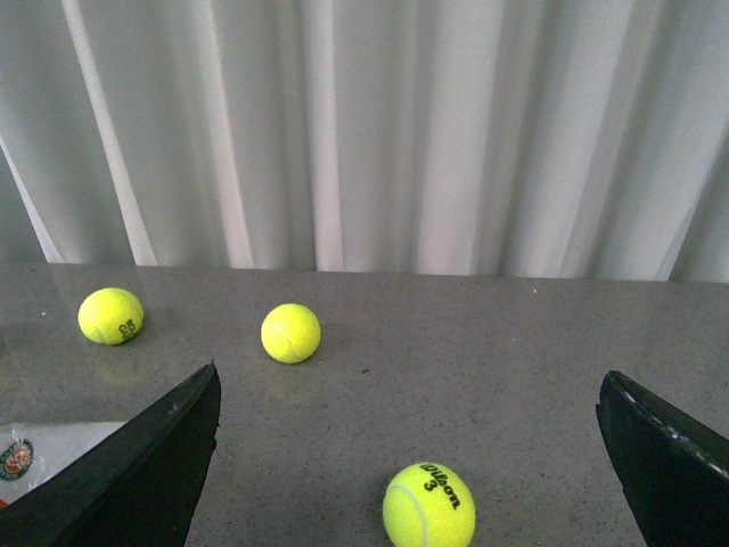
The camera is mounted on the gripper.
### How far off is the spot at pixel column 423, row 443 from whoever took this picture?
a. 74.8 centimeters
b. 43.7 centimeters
b.

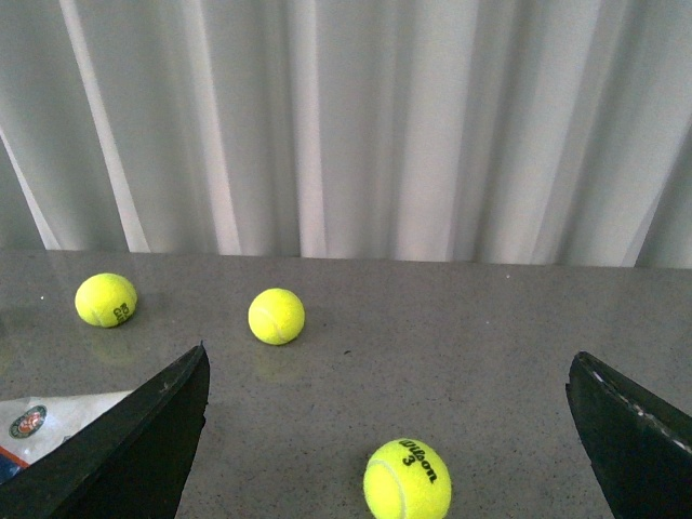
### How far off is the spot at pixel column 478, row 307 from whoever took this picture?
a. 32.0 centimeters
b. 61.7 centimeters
b.

